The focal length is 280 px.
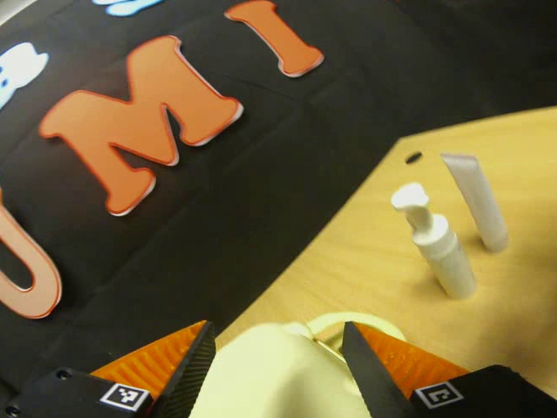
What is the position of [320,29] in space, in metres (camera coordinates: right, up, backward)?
(0.114, 0.549, -0.575)

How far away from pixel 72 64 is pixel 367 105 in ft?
2.407

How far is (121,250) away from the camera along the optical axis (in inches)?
19.34

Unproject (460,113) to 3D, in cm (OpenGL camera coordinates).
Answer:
(56.0, 33.7, -65.1)

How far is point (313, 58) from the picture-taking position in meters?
0.600

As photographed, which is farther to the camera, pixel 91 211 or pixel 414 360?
pixel 91 211

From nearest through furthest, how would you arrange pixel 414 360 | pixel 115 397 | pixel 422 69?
pixel 115 397, pixel 414 360, pixel 422 69

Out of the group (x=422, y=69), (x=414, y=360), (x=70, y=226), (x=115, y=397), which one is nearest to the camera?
(x=115, y=397)

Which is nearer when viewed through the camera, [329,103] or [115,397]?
[115,397]

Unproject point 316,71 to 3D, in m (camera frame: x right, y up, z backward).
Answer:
(0.097, 0.398, -0.608)

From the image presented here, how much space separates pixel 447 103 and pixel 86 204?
3.206ft

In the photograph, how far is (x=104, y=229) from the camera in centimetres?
47.2

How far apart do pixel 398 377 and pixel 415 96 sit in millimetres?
786

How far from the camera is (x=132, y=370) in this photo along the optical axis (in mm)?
77

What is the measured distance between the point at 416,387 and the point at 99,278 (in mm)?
599

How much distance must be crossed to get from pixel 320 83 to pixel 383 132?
22.4 cm

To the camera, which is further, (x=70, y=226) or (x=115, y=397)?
(x=70, y=226)

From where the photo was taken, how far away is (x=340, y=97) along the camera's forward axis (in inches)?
25.02

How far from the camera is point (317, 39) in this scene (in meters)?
0.583

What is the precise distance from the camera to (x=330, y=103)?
63.3cm

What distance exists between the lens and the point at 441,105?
64.5 cm

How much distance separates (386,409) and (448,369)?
0.031 metres

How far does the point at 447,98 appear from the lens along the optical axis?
63.5 cm
